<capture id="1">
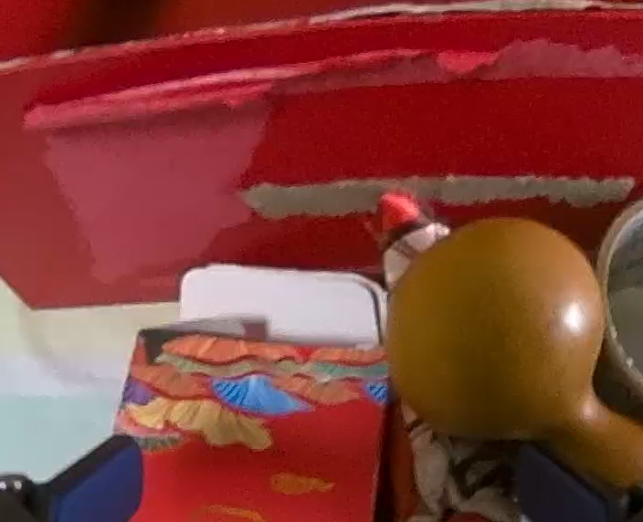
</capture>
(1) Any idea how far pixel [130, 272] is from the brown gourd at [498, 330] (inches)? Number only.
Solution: 5.9
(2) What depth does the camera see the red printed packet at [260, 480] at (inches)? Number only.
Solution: 7.2
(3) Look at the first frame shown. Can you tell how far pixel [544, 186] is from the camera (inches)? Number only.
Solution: 7.8
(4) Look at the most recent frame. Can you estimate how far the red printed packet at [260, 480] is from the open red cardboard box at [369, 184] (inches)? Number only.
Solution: 3.6
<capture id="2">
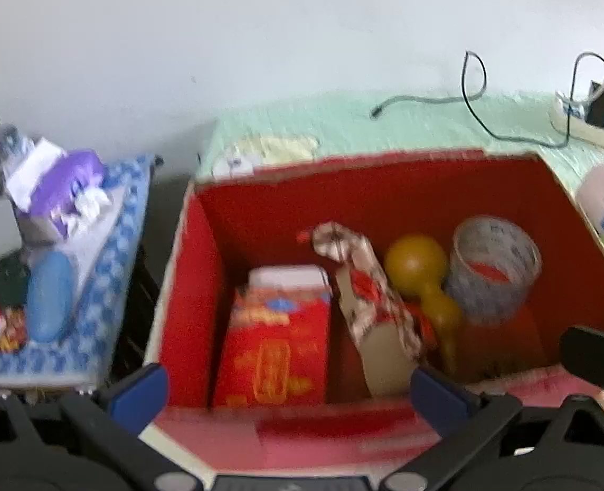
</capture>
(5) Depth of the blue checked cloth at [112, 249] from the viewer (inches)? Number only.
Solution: 18.8
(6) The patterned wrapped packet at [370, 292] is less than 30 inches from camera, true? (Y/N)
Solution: Y.
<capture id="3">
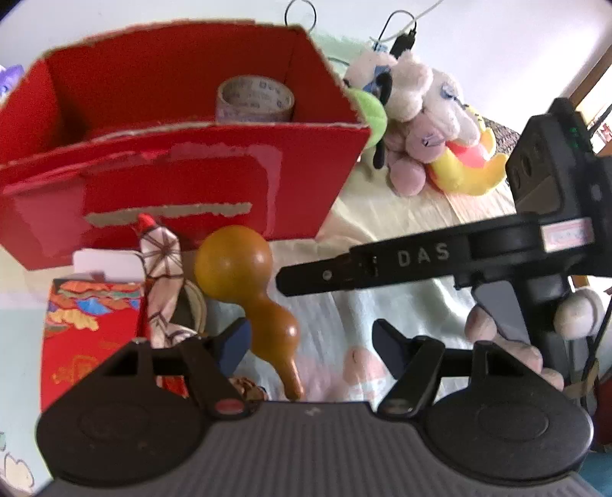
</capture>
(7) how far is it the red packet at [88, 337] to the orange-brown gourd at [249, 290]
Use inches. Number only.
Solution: 4.7
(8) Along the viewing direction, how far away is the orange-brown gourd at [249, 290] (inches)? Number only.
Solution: 7.4
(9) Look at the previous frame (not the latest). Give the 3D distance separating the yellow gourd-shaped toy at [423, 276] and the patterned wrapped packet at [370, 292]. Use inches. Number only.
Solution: 2.0
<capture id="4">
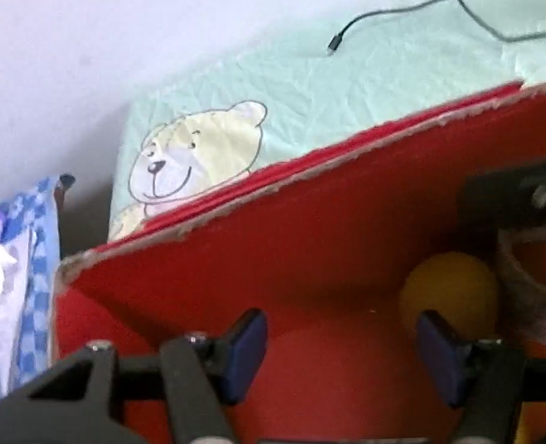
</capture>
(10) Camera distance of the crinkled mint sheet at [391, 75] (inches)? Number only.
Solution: 16.6
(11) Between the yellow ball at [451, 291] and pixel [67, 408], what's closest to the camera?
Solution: pixel [67, 408]
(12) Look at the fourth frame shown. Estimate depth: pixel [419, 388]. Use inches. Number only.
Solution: 9.3
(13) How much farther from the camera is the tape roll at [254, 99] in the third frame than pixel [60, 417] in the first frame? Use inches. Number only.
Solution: 2.3
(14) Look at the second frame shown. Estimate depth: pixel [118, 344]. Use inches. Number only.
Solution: 16.9
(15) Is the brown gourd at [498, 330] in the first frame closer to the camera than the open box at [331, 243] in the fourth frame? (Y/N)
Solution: Y.
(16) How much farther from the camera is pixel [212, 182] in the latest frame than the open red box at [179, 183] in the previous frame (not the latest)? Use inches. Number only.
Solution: 9.8
